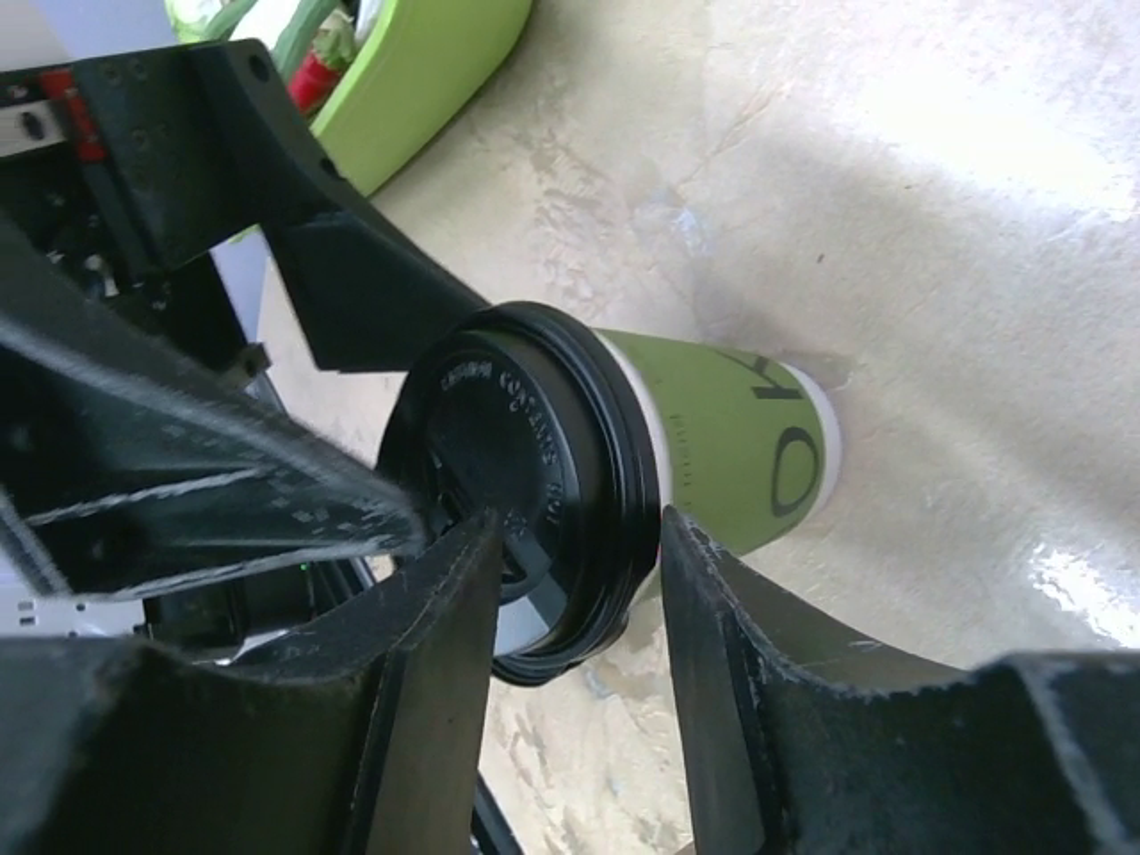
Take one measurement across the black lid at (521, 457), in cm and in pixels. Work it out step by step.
True span ≈ 7.7 cm
Edges: (451, 335), (621, 630)
Apparent span = sqrt((621 - 451)^2 + (630 - 335)^2) = 340 px
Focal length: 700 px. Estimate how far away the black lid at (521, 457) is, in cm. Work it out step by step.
Depth = focal length * true span / apparent span = 700 * 7.7 / 340 = 15.9 cm
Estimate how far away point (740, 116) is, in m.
0.25
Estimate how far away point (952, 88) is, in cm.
19.3
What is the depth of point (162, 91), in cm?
18.0
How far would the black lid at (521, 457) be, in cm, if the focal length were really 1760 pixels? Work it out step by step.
Depth = focal length * true span / apparent span = 1760 * 7.7 / 340 = 39.9 cm
